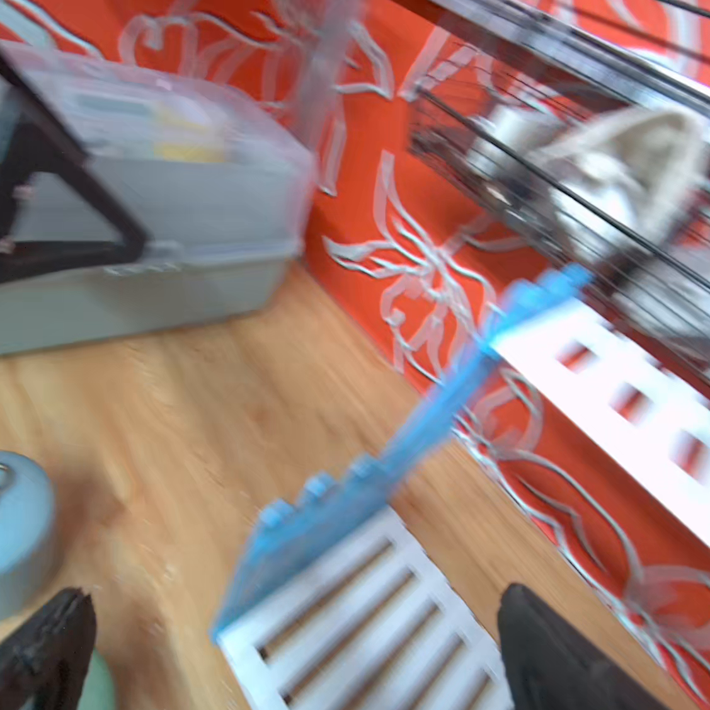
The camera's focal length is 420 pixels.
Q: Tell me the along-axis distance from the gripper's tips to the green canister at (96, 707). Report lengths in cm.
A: 5.9 centimeters.
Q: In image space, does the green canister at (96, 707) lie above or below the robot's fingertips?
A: In the image, the green canister at (96, 707) is below the robot's fingertips.
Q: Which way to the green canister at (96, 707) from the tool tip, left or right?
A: Should be left.
